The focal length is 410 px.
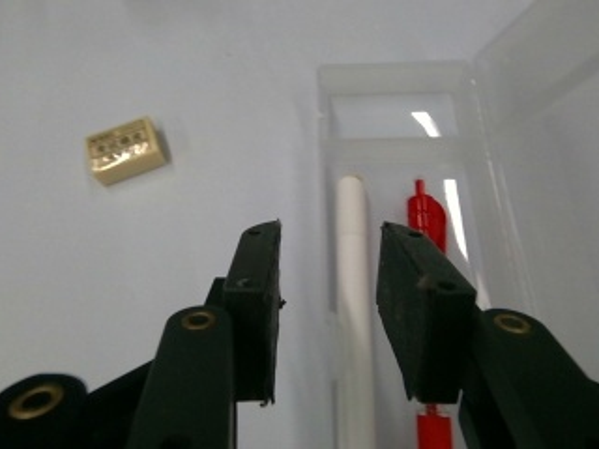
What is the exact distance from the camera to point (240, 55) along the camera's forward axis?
221 millimetres

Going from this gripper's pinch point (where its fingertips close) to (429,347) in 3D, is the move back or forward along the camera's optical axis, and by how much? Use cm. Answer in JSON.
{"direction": "back", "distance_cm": 3.9}

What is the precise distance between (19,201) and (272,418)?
156 millimetres

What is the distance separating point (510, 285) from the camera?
16.9cm

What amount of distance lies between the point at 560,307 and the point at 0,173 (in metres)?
0.26

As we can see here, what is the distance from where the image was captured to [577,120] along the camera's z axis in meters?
0.15

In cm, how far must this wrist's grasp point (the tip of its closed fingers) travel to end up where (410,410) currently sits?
8.1

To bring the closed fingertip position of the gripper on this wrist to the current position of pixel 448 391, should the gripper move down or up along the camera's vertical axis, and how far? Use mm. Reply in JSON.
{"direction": "down", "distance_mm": 23}

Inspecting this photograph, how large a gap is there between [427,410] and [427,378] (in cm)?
8.2

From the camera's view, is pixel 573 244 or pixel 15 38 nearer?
pixel 573 244

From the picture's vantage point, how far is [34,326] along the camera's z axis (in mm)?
169

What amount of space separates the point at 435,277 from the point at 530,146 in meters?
0.14

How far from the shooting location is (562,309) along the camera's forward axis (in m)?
0.16

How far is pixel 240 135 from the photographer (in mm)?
202

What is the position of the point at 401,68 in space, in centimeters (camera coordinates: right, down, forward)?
(4.8, -7.4, 19.3)

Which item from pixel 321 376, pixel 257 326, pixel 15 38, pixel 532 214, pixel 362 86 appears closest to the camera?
pixel 257 326

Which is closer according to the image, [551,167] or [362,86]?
[551,167]

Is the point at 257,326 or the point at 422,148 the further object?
the point at 422,148

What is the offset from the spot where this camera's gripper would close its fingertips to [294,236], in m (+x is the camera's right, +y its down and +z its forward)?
(-0.008, -0.003, 0.068)

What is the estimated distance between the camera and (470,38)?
0.723 feet

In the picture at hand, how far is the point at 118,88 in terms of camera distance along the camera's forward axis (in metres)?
0.22

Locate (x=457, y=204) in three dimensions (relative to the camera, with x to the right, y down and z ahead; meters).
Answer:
(0.071, -0.009, 0.183)

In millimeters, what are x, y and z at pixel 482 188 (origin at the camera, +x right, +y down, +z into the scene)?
(83, -17, 186)

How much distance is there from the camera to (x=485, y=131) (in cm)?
19.7

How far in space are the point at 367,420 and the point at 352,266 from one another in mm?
55

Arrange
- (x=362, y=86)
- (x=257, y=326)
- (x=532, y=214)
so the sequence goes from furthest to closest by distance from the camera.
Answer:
(x=362, y=86), (x=532, y=214), (x=257, y=326)

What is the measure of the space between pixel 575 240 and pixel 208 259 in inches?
6.19
